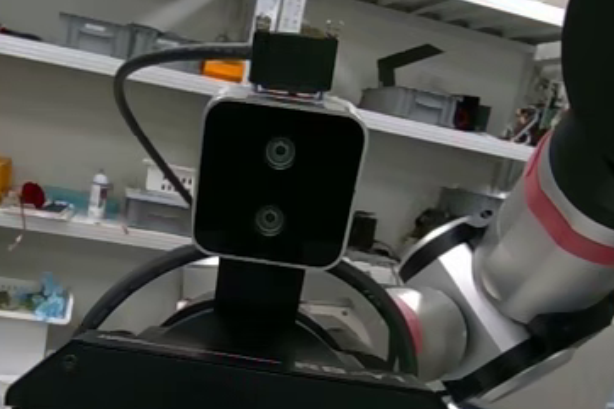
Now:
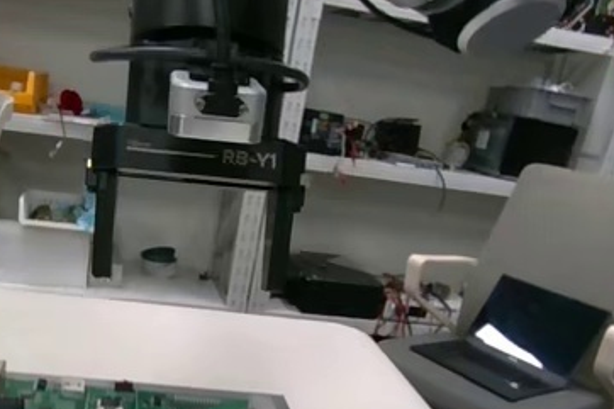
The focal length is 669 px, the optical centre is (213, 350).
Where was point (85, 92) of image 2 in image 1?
[48, 178]
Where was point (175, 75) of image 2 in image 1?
out of view
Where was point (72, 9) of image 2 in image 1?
[38, 98]
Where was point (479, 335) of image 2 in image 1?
out of view
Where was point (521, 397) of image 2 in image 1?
out of view
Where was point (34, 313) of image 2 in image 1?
out of view
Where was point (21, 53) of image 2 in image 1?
out of view
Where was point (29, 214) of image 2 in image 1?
out of view
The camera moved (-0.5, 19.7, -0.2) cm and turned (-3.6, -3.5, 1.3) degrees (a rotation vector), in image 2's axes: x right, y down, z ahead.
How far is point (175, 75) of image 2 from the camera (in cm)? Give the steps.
Match in image 1: out of view, so can't triangulate
Estimated depth ~ 28.5 cm
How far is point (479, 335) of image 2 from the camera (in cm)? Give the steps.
Match in image 1: out of view, so can't triangulate
Estimated depth ~ 179.7 cm
